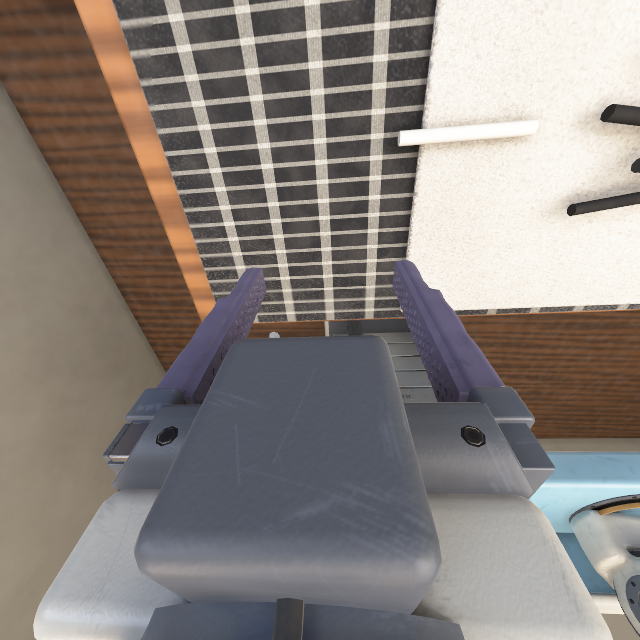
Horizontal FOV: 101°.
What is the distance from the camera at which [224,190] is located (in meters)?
0.39

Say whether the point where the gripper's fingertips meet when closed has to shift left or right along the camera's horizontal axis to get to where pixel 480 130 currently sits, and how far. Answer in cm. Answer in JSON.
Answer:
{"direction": "right", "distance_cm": 18.8}

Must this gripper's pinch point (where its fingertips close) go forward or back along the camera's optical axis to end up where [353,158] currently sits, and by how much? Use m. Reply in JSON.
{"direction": "forward", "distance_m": 0.196}

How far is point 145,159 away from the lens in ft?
1.25

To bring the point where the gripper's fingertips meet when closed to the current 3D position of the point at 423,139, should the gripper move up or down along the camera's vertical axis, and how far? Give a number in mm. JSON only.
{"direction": "up", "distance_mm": 194}

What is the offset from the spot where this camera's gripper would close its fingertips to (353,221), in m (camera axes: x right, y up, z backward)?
(0.047, 0.126, -0.244)

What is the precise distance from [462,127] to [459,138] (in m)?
0.01

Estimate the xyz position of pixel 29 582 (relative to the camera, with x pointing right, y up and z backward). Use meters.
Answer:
(-1.039, -0.939, -0.942)

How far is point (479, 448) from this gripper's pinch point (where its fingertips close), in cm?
12.8

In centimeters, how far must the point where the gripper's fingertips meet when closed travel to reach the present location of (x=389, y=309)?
35.6

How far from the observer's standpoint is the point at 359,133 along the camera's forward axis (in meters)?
0.35

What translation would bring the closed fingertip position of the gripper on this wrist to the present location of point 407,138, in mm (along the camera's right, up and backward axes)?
(102, 195, -157)

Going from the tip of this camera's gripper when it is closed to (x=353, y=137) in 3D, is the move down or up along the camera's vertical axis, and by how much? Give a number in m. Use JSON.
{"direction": "up", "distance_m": 0.215}

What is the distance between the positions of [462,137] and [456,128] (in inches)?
0.51

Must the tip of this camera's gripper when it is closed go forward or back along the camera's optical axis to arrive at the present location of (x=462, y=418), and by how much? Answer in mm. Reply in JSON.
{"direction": "back", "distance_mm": 108}

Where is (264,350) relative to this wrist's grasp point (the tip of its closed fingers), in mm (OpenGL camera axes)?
(-15, -33, 117)

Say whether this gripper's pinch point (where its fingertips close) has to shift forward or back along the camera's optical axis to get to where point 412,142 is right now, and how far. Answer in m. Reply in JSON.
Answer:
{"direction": "forward", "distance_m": 0.160}

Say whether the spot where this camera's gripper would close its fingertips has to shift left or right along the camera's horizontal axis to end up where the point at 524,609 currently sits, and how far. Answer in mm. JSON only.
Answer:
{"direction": "right", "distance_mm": 22}

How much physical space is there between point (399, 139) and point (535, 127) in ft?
0.52

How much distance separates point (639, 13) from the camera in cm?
26.9
